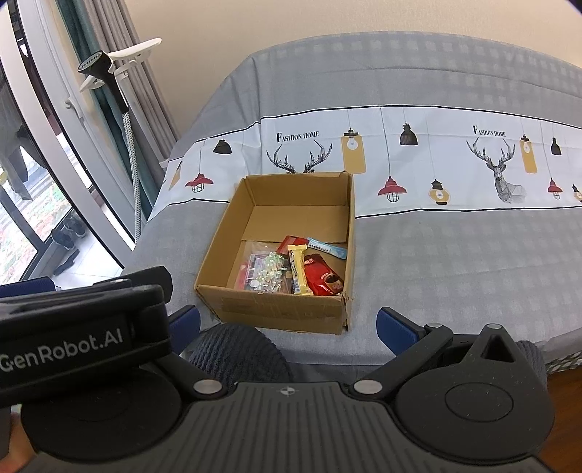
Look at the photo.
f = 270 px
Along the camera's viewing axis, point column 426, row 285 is 52.9 cm out.
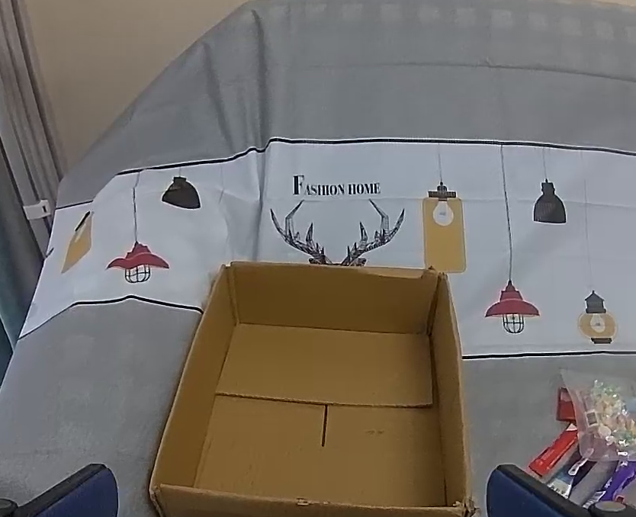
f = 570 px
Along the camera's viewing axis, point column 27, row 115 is 104.7 cm out.
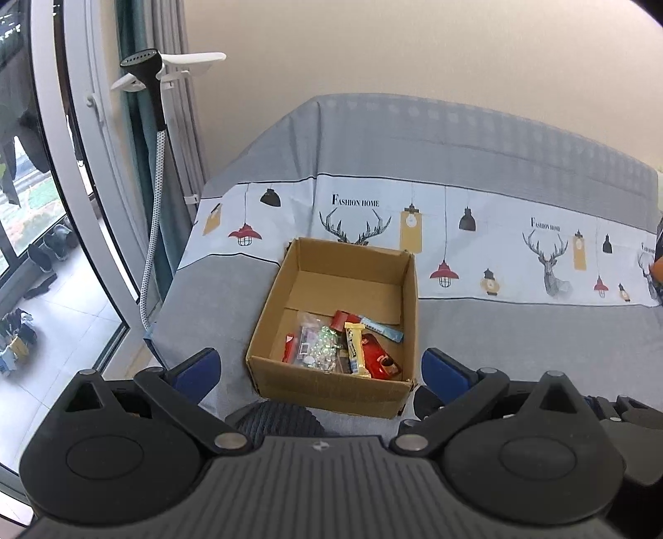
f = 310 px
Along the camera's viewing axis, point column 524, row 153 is 75.2 cm out.
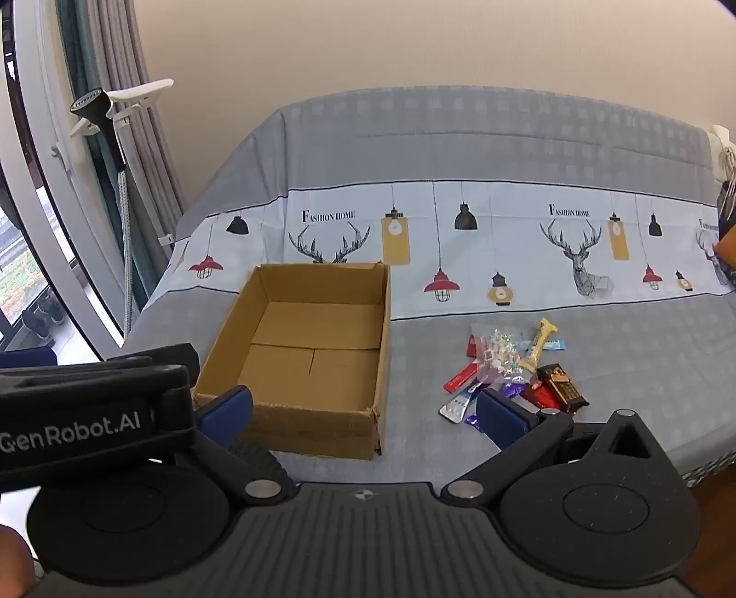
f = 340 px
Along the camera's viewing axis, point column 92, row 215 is 89.6 cm out.
